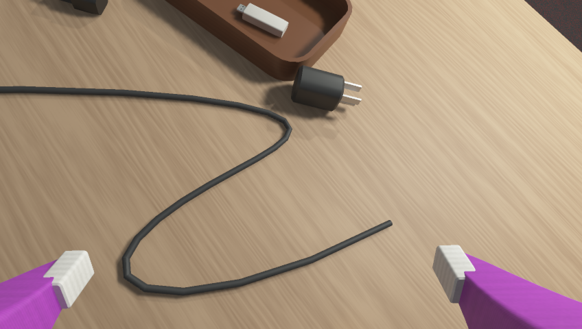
(1) Hey, is the hand aimed at the charger seen at <322, 89> to within about 2cm? (yes/no)
Solution: no
(2) What lateral correction lines the TCP up with the surface at <53, 34>? Answer in centimeters.
Solution: left by 16.2
(3) For the tool to point directly at the plug seen at <263, 19>, does it move up or down in the camera picture?
Solution: up
(4) Shift the hand to face the surface at <33, 62>: how much over and up or down? Answer in centimeters.
Solution: left by 16.8, then up by 3.5
(5) Q: how far are the fingertips from the surface at <521, 133>? Answer in centimeters. Digits only.
Solution: 31.1
(6) Measured only along the gripper's pointing direction, how far away from the fingertips is the plug seen at <263, 19>? Answer in centimeters. Digits only.
Solution: 22.8
(7) In the wrist cam, what up/down offset separates the end effector's pointing axis from the surface at <53, 34>? Answer in centimeters.
Solution: up by 5.1
